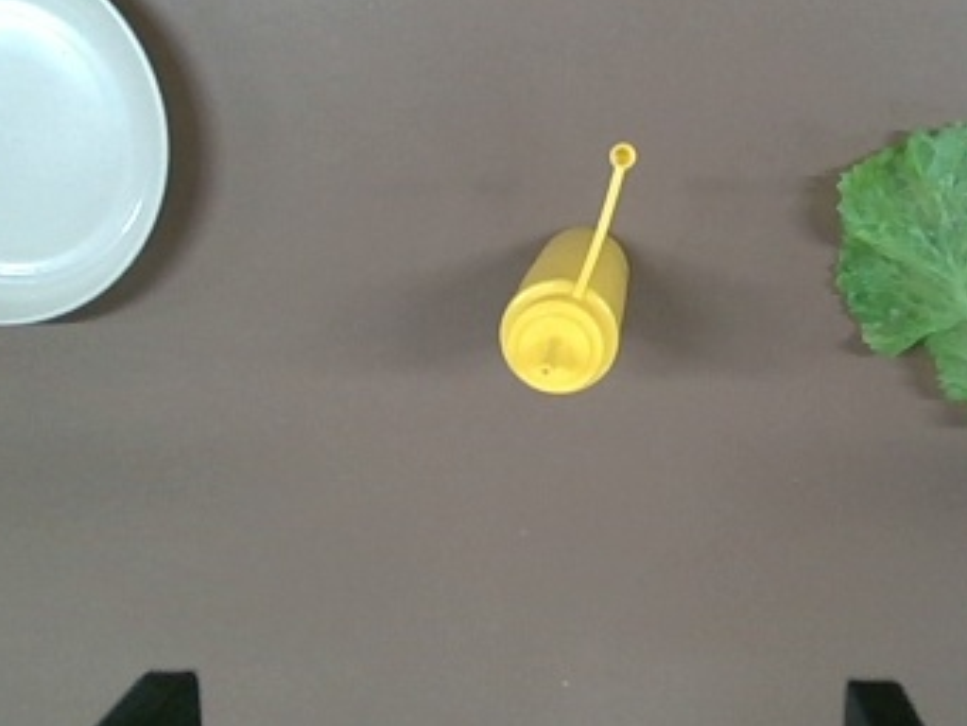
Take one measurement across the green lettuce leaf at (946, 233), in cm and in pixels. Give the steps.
Actual span ≈ 13.7 cm
Edges: (936, 133), (964, 401)
Apparent span = √((964 - 936)² + (401 - 133)²) = 269 px
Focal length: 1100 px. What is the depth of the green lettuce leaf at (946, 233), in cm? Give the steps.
Depth = focal length × actual span / apparent span = 1100 × 13.7 / 269 = 56.0 cm
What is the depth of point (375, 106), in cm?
56.0
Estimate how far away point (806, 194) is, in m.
0.562
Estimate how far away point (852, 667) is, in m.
0.623
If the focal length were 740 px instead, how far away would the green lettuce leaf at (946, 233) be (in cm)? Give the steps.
Depth = focal length × actual span / apparent span = 740 × 13.7 / 269 = 37.7 cm
